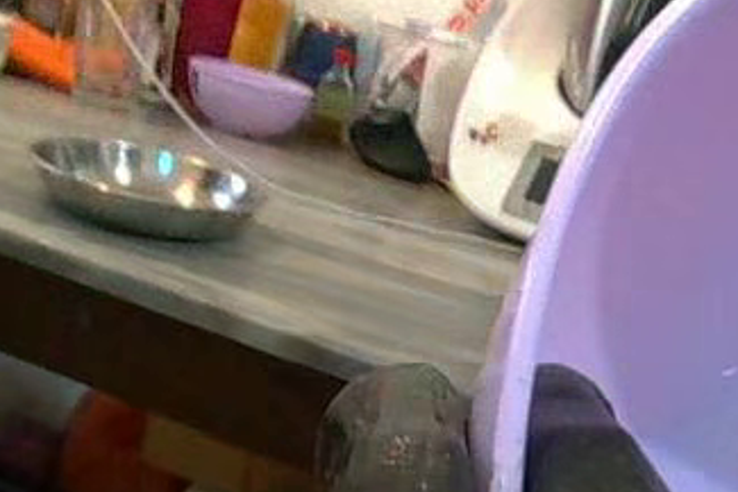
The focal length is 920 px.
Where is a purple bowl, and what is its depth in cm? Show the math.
Location: (248, 103)
Opposite edges: (191, 86), (303, 117)
Size in pixels = √((303 - 191)² + (117 - 86)²) = 116 px
Real size ≈ 12.3 cm
Depth = focal length · real size / size in pixels = 920 · 12.3 / 116 = 97.6 cm
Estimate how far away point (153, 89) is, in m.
1.03
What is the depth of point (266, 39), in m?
1.10
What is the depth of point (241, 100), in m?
0.98
